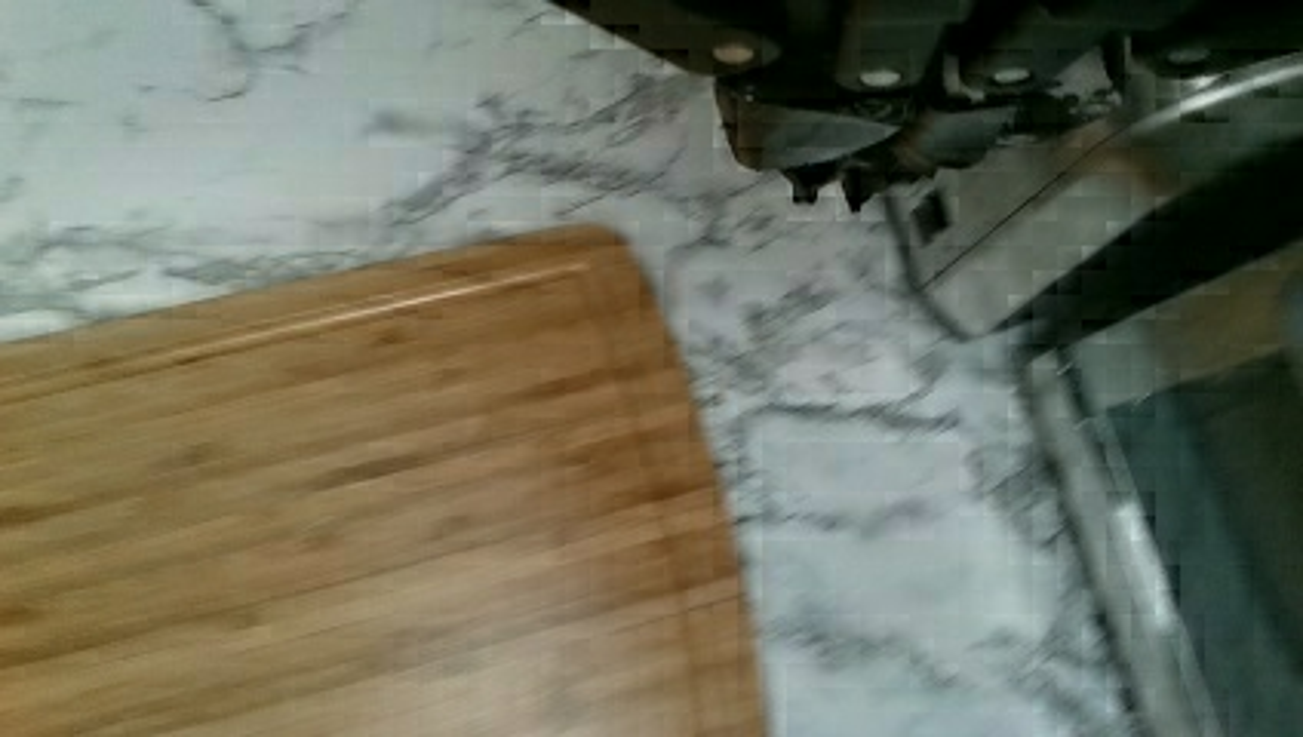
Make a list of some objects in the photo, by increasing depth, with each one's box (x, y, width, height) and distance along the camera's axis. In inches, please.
wooden cutting board: [0, 227, 762, 510], 14.9 in
stainless steel sink: [1036, 243, 267, 494], 15.0 in

